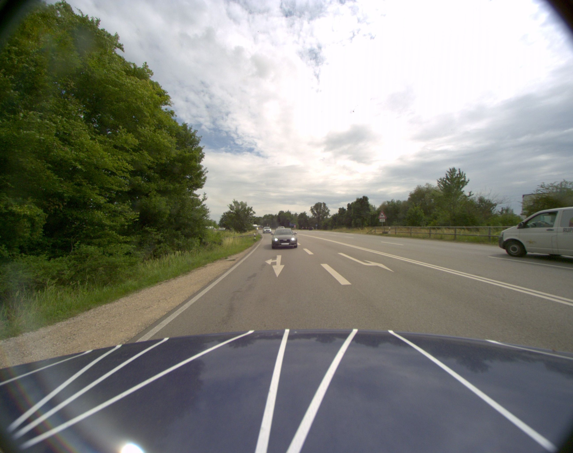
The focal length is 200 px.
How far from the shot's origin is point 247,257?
11.3 metres

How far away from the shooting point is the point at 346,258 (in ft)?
33.0

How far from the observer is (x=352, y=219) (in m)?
58.8

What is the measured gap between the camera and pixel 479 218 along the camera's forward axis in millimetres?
24506

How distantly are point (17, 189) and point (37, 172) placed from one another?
0.77 meters

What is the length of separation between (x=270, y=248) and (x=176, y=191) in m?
7.88

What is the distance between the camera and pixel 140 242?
9.19 m

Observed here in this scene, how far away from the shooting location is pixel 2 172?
5582mm

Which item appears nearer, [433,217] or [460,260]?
[460,260]

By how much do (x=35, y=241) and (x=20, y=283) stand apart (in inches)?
96.0

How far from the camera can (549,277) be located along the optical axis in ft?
19.1

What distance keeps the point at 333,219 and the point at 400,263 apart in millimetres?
72670

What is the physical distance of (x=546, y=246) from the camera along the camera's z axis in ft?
23.9

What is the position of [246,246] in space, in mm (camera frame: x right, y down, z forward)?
(-3443, 1440, 16754)

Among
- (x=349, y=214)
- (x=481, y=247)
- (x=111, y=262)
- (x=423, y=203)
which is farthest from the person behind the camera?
(x=349, y=214)

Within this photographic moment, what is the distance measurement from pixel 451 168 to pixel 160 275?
119 feet

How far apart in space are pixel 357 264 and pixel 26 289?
10346mm

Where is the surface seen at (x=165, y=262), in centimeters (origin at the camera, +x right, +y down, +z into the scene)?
(-589, 160, 972)

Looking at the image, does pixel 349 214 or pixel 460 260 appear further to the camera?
pixel 349 214

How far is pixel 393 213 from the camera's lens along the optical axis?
171ft

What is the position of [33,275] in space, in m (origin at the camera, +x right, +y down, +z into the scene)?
(-6.57, 1.20, 5.20)

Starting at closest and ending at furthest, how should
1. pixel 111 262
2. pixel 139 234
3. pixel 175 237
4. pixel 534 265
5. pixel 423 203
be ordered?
pixel 111 262
pixel 534 265
pixel 139 234
pixel 175 237
pixel 423 203
